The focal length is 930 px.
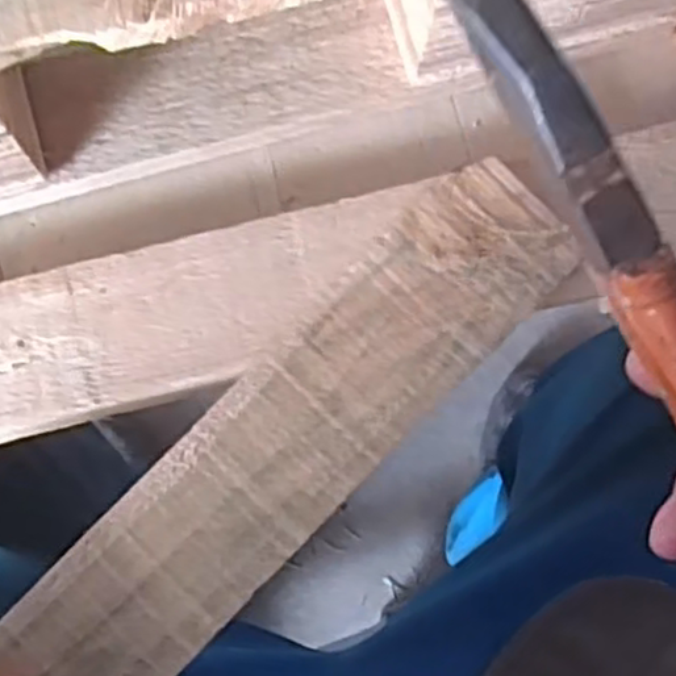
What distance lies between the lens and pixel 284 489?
0.350 metres

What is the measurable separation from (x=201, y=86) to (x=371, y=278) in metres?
0.112

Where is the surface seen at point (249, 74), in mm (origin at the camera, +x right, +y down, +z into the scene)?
(-38, -110, 395)

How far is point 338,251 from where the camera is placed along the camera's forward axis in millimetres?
379

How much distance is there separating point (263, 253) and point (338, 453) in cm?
8.8

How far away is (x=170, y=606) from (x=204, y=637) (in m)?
0.017

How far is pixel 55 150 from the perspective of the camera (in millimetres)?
383

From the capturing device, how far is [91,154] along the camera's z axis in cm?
38.4

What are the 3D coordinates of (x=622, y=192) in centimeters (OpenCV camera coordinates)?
(6.3, -3.2, 21.2)

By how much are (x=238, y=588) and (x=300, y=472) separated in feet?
0.159

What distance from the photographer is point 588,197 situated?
21.1cm

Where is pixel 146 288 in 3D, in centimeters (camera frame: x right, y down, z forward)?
(-7.7, -1.9, 37.3)

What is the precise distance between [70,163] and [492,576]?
281 mm

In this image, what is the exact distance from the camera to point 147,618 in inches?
13.31

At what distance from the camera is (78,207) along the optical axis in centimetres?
39.0

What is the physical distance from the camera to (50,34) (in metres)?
0.286

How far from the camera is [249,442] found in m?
0.350
